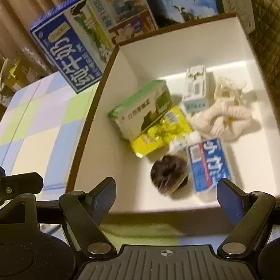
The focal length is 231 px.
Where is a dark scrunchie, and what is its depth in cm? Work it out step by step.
Position in the image: (169, 174)
Edge pixels: (153, 185), (187, 161)
Apparent span = √((187 - 153)² + (185 - 161)²) = 42 px
True span ≈ 6.0 cm
Distance from the camera = focal length · true span / apparent span = 231 · 6.0 / 42 = 33.0 cm
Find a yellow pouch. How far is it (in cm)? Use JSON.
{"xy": [162, 134], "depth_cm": 38.8}
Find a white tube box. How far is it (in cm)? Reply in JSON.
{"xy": [196, 89], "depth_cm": 38.1}
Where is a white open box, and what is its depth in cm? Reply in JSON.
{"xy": [175, 49], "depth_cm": 44.7}
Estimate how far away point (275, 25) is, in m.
0.545
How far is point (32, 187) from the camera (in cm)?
17.0
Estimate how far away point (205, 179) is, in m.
0.297
